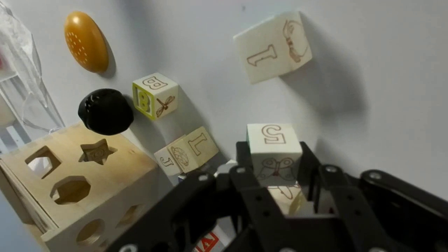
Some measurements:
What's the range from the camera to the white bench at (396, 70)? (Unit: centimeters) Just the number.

13.5

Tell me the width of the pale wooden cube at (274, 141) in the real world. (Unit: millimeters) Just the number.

29

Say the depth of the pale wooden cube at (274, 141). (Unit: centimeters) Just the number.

15.8

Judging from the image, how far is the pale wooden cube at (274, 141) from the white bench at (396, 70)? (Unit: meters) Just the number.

0.074

